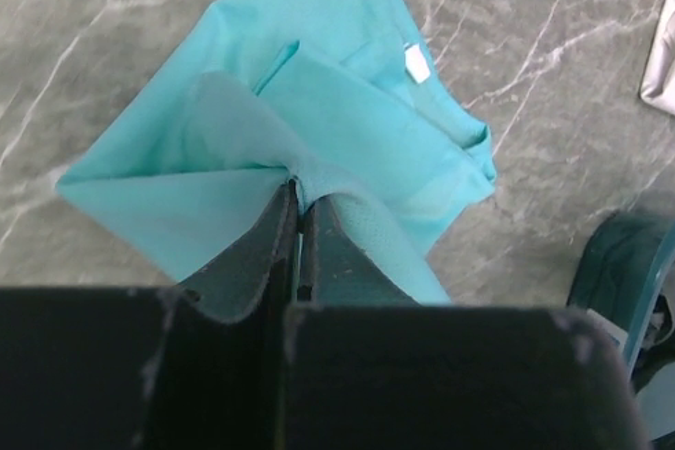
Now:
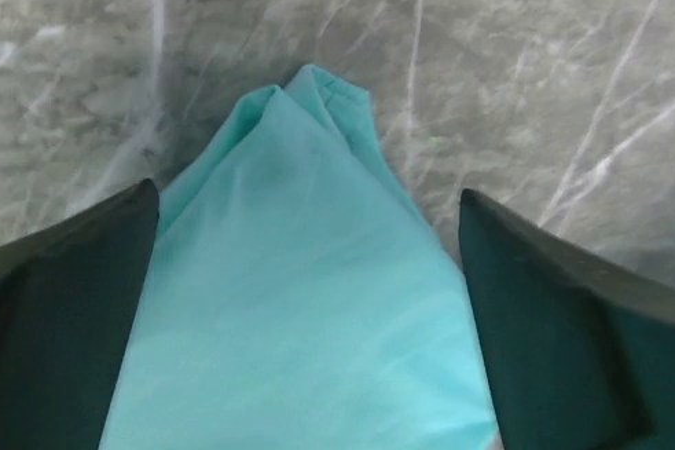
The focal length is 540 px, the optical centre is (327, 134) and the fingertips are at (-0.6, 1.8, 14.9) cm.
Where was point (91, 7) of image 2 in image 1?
out of view
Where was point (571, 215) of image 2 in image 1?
[535, 86]
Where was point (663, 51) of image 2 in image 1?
out of view
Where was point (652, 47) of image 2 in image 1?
out of view
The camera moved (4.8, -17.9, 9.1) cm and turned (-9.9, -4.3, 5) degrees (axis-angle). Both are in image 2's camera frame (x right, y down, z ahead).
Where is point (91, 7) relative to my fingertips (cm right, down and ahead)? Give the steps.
Same point in image 1: out of view, so can't triangulate
Depth by eye ≈ 17.2 cm
Right of the camera = (x - centre x) · depth / focal length = (91 - 327) · 17.2 / 540 = -7.5 cm
Down from the camera = (y - centre y) · depth / focal length = (7 - 134) · 17.2 / 540 = -4.0 cm
From the fingertips = (right, down, depth) - fingertips = (-7.5, -4.0, 17.2) - (-0.6, 1.8, 14.9) = (-6.9, -5.8, 2.3) cm
Would the fingertips close on that exact spot? no
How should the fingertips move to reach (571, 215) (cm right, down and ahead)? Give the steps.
Same point in image 1: (535, 86)
Lens distortion: small
Corrected for the turn = (535, 86) rotated by (9.9, 4.3, -5) degrees = (582, -35)
Shift in y = -35 - 215 = -250 px
Pixels from centre = -35 - 134 = -169 px
Depth = (focal length · move down - pixels from centre · move ahead) / shift = (540 · (-17.9) - (-169) · 9.1) / (-250) = (-9666 - (-1537.9)) / (-250) = -8128.1 / (-250) = 32.5 cm
Right of the camera = (x - centre x) · depth / focal length = (571 - 327) · 32.5 / 540 = 14.7 cm
Down from the camera = (y - centre y) · depth / focal length = (215 - 134) · 32.5 / 540 = 4.9 cm
From the fingertips = (right, down, depth) - fingertips = (14.7, 4.9, 32.5) - (-0.6, 1.8, 14.9) = (15.3, 3.1, 17.6) cm
Would the fingertips close on that exact spot? no
